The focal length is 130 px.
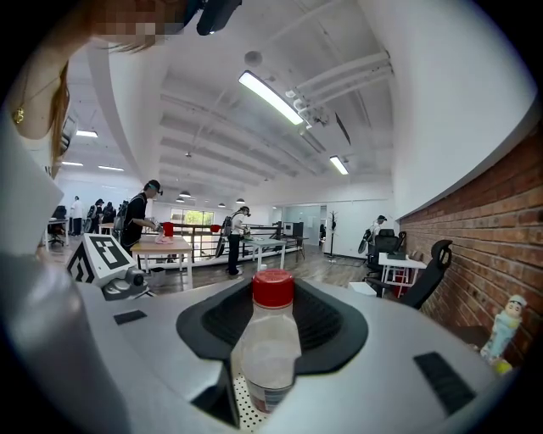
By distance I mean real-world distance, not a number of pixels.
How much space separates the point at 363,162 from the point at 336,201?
1763mm

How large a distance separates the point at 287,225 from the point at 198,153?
13.101 ft

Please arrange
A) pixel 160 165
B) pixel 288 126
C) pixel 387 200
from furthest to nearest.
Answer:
pixel 160 165, pixel 387 200, pixel 288 126

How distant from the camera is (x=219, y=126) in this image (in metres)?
2.830

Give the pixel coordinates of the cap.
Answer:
[274, 290]

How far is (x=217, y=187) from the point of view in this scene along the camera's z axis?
19.336 ft

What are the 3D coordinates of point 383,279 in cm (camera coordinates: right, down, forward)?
(182.0, 104.9, 161.3)

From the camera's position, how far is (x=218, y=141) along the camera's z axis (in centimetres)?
332.2

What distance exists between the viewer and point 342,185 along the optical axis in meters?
4.569

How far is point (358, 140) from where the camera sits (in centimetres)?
247.8

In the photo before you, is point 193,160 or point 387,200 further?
point 193,160

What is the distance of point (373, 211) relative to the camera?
3739mm

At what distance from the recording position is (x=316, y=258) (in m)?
4.272

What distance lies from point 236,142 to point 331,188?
390.8 cm

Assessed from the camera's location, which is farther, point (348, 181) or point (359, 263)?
point (348, 181)

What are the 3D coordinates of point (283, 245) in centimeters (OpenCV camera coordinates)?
(24.6, 68.0, 292.7)

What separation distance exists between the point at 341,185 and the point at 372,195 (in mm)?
1212

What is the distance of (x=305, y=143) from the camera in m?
3.361
